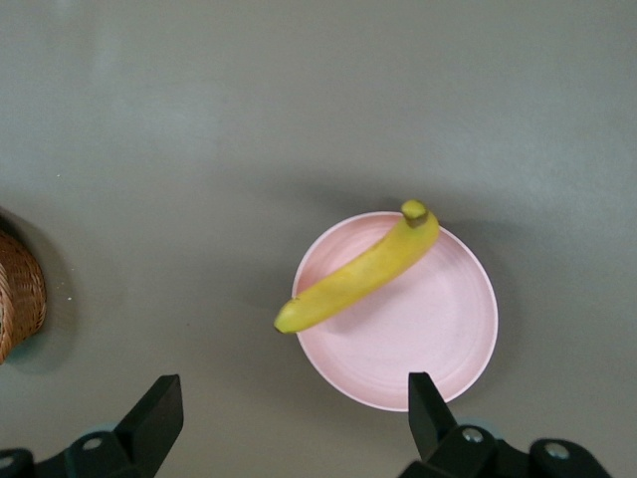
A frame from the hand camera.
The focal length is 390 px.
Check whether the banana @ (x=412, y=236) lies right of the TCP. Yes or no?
yes
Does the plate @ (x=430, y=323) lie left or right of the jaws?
Right for the plate @ (x=430, y=323).
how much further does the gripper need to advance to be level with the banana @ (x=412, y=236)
About 16.9 cm.
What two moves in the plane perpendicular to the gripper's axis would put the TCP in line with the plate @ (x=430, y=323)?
It's 12.0 cm right and 4.5 cm down in the gripper's frame.
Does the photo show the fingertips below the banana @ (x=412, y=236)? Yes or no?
Yes.
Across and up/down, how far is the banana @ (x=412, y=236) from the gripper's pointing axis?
Go 9.0 cm right and 4.4 cm up.
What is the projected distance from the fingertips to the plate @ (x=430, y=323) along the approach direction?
The plate @ (x=430, y=323) is 20.7 cm ahead.
